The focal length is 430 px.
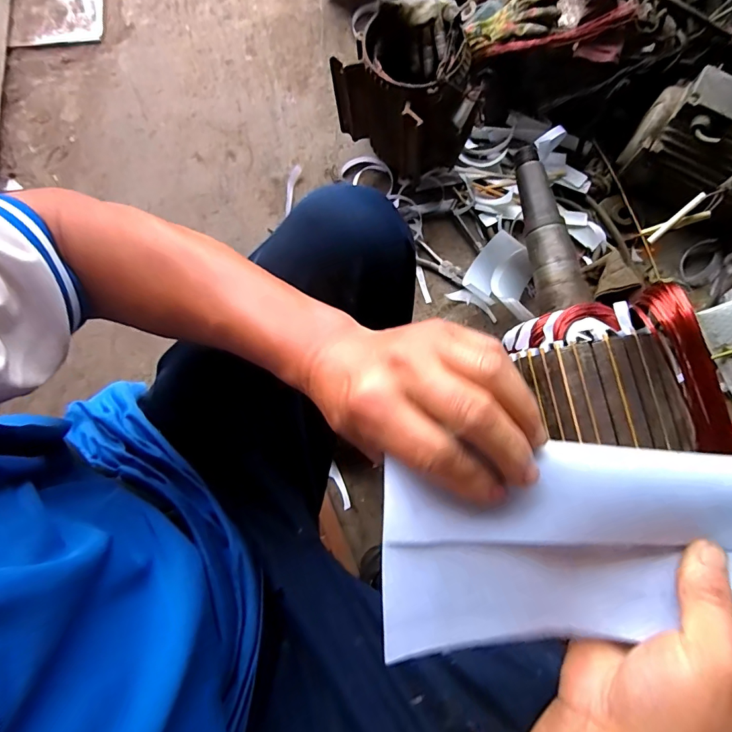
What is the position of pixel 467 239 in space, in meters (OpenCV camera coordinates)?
(0.208, -0.256, 0.840)

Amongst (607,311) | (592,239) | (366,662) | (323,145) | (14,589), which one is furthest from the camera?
(323,145)

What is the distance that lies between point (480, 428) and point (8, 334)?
0.280m

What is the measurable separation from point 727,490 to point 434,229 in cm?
72.3

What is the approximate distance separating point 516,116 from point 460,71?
0.236 m

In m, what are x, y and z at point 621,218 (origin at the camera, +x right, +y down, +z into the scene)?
(0.512, -0.296, 0.806)

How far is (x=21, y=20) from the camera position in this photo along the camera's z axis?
1.002 m

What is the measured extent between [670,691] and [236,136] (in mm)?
1052

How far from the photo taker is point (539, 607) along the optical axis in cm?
22.7

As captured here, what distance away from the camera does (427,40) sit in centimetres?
68.1

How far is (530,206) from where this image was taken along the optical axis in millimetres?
700

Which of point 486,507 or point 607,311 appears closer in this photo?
point 486,507

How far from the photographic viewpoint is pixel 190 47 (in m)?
0.973

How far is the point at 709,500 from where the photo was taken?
8.73 inches

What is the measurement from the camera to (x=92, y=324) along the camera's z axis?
82.1 centimetres

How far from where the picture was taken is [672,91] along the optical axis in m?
0.702

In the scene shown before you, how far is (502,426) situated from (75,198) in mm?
329

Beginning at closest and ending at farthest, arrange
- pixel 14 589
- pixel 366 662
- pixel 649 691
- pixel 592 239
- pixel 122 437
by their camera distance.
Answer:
pixel 649 691 → pixel 14 589 → pixel 366 662 → pixel 122 437 → pixel 592 239

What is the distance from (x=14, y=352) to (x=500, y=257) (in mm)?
694

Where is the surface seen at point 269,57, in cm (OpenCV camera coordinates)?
(-20.7, -68.4, 94.7)

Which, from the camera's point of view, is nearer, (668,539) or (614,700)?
(614,700)

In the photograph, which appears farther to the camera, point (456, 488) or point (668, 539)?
point (668, 539)

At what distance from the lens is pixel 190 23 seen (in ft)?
3.218
